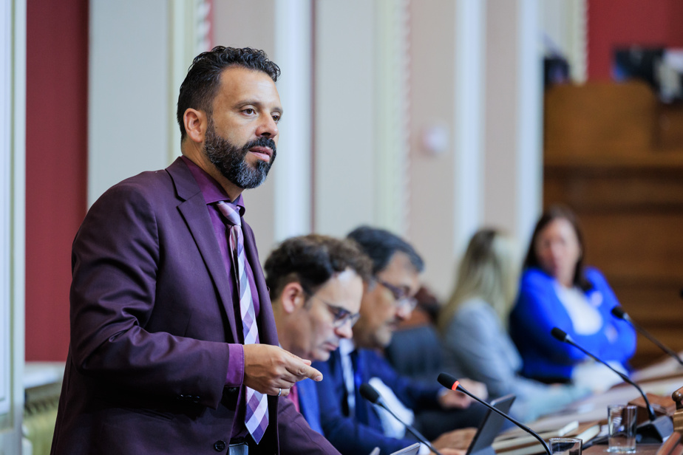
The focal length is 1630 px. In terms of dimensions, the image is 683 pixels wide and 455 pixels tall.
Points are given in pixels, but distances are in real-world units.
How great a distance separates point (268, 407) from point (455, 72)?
7773mm

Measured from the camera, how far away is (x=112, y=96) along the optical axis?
16.1 ft

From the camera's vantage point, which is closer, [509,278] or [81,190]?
[81,190]

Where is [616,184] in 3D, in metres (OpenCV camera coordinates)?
(2.24, -0.35, 13.28)

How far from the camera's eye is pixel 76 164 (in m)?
4.76

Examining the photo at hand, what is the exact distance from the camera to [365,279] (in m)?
4.50

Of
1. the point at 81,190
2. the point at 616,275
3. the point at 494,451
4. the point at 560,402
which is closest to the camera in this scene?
the point at 494,451

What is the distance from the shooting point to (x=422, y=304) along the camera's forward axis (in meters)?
9.21

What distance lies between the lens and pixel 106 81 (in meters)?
4.88

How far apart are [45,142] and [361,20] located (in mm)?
4653

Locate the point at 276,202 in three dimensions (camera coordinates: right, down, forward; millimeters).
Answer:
(-269, -106, 6777)

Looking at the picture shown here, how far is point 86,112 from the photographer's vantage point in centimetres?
483

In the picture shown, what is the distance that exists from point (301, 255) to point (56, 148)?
0.88 metres

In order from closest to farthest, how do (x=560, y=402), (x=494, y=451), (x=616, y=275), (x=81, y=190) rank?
(x=494, y=451)
(x=81, y=190)
(x=560, y=402)
(x=616, y=275)

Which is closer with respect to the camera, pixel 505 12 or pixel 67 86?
pixel 67 86

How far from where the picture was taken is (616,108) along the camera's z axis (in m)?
13.3

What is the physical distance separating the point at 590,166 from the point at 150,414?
1090 cm

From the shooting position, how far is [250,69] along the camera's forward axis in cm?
303

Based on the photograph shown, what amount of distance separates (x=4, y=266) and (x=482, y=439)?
119 centimetres

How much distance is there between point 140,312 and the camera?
262 centimetres

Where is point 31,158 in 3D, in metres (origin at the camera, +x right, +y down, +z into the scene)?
(-0.83, -0.19, 4.38)

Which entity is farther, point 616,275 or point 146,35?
point 616,275

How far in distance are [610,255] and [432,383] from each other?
6.33 meters
